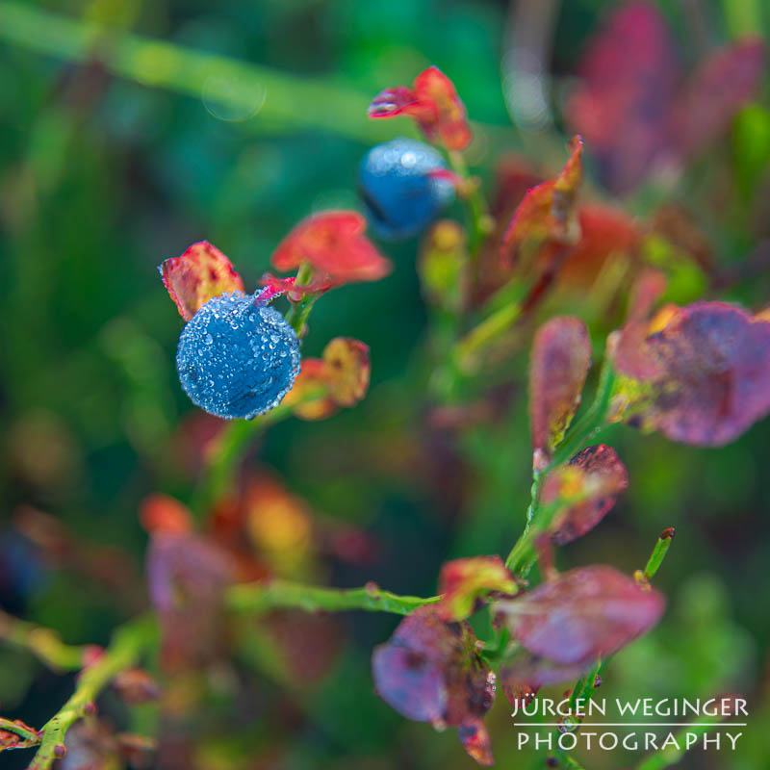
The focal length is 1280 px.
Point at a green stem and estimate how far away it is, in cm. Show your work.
Position in the image: (319, 598)
Opposite edges: (226, 596), (438, 600)
Size in pixels = sqrt((438 - 226)**2 + (600 - 596)**2) = 212 px
Real size ~ 1.5 cm
Distance from the camera = focal length * real size / size in pixels = 1280 * 1.5 / 212 = 9.1 cm
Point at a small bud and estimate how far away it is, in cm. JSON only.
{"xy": [136, 686], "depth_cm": 9.7}
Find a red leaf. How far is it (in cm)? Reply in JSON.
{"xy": [581, 615], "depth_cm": 7.2}
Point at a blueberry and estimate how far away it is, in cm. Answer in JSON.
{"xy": [237, 356], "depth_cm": 7.9}
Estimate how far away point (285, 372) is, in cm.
8.0
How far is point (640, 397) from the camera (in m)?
0.09
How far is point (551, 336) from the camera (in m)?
0.09
